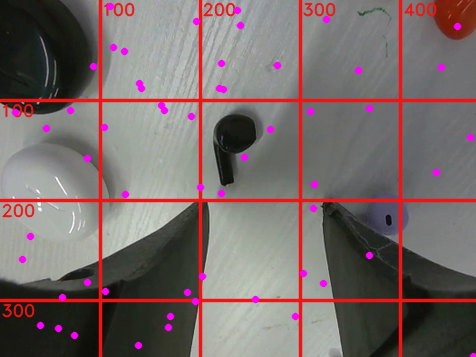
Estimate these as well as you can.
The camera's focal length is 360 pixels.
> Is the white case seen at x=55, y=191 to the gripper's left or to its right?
Looks like left.
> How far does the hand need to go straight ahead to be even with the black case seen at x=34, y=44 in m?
Something like 0.032m.
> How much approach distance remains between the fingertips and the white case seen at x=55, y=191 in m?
Looks like 0.008m.
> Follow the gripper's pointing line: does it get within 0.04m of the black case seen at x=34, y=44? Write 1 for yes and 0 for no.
0
